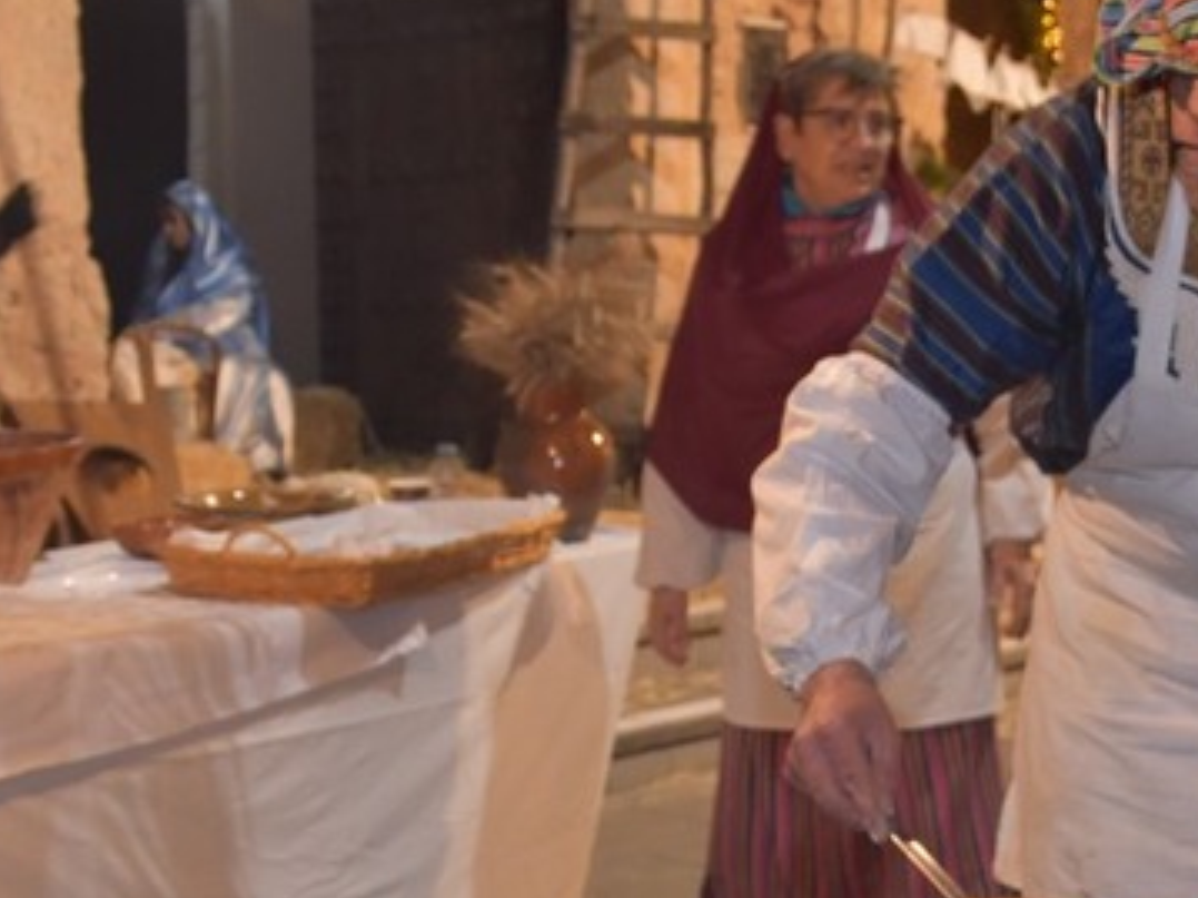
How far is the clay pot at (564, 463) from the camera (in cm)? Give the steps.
Endpoints: (563, 383), (563, 540)
True span ≈ 29.8 cm
Span in the image = 540 − 383 = 157 px
Focal length ≈ 2680 px
Distance from the camera = focal length × true span / span in the image = 2680 × 29.8 / 157 = 508.7 cm
